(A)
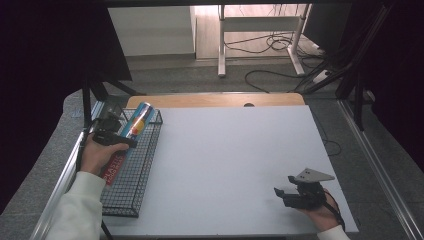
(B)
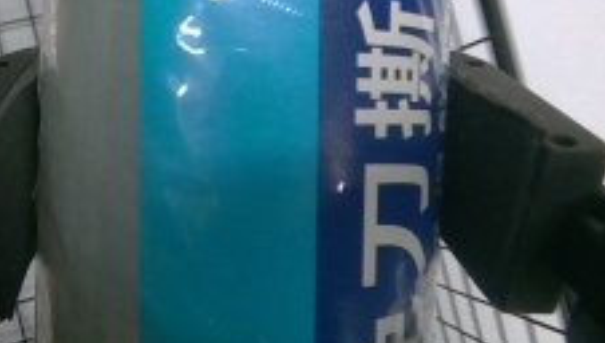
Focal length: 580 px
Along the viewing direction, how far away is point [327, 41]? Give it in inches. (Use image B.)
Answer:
Around 2.9 inches
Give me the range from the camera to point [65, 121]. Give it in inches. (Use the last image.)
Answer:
Around 3.0 inches
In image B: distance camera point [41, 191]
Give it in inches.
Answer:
Around 3.4 inches
